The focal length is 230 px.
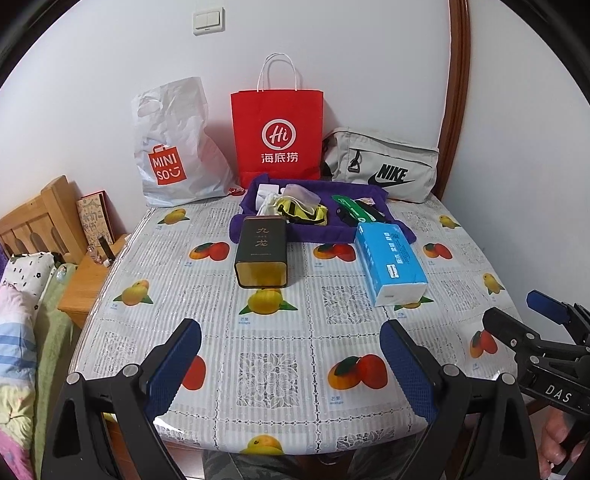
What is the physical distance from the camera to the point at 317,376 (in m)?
0.261

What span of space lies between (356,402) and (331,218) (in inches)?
15.37

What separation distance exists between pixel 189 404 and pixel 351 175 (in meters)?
0.616

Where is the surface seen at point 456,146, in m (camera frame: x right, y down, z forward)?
(0.595, -0.358, 0.656)

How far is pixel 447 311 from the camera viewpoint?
0.334 m

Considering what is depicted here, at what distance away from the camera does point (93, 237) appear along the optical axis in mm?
675

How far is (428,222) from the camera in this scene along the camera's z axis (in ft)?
1.810

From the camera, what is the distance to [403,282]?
0.318 meters

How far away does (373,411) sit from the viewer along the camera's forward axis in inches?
8.65

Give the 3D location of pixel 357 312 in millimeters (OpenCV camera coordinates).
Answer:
(98, 111, 340)

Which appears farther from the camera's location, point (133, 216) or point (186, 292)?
point (133, 216)

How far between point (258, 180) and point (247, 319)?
0.384 meters

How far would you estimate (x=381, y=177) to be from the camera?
0.590 meters

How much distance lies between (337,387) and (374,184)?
1.698 feet

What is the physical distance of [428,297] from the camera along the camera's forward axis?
0.363 meters

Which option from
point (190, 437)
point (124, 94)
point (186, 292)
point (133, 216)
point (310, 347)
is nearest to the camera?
point (190, 437)

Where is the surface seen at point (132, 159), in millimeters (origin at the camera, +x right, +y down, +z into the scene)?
(-545, -284, 609)

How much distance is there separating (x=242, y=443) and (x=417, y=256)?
0.457m

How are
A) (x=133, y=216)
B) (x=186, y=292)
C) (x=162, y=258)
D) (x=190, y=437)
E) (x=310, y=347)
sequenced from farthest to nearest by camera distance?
(x=133, y=216), (x=162, y=258), (x=186, y=292), (x=310, y=347), (x=190, y=437)

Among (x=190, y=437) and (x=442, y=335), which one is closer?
(x=190, y=437)

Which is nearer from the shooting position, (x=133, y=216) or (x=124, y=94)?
(x=124, y=94)

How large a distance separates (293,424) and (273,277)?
21.9cm

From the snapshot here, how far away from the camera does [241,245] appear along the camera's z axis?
363 millimetres
